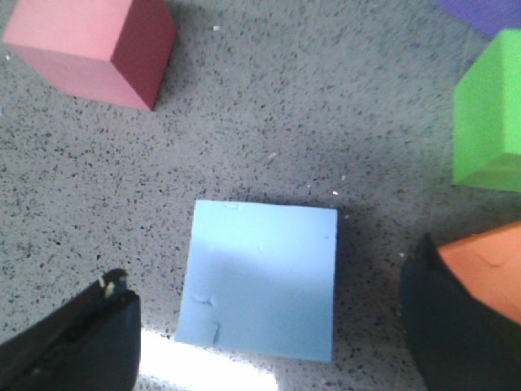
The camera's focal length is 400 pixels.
Putting the purple cube located at (491, 16) into the spot the smooth block located at (259, 281) currently occupies means moving it which way in the image, left or right?
A: left B: right
A
If the purple cube located at (491, 16) were pushed farther away from the gripper in the camera view, which side of the gripper would it end up on, left or right?
A: left B: right
B
First claim: the purple cube located at (491, 16) is not nearer the camera than the smooth block located at (259, 281). Second claim: the smooth block located at (259, 281) is not nearer the camera than the purple cube located at (491, 16). Which is accurate, the second claim or the first claim?
A: the first claim B: the second claim
A
